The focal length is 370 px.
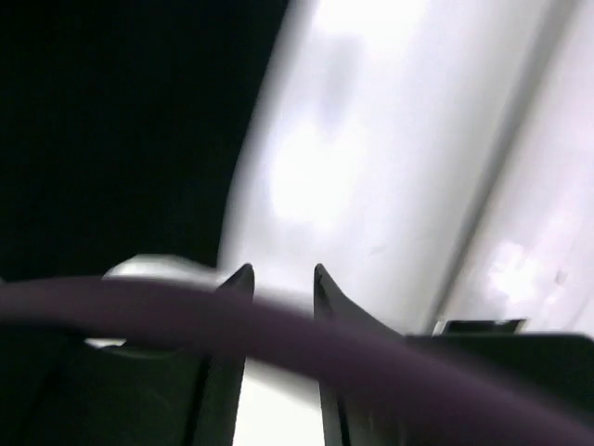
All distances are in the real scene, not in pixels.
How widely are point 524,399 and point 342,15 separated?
0.789 feet

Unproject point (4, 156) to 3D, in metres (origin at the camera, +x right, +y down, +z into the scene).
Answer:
(-0.148, -0.035, 0.182)

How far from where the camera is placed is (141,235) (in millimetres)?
222

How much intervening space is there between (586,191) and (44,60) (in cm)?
45.3

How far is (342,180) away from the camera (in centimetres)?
26.2

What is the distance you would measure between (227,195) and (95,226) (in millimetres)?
79

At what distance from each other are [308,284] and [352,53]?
16.6 centimetres

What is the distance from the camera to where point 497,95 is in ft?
0.94

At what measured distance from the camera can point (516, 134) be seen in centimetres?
30.1

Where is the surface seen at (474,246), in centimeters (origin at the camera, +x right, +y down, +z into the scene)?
(16.2, 1.8, 33.1)

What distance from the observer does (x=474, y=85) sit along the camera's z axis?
0.28m

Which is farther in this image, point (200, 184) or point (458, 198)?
point (458, 198)

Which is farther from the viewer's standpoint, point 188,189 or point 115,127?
point 188,189

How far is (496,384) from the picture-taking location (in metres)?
0.03

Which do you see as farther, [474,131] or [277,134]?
[474,131]

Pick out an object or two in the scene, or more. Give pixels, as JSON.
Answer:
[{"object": "purple cable", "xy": [278, 325]}]

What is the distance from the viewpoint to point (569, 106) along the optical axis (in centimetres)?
31.1

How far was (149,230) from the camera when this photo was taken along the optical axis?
0.22 meters
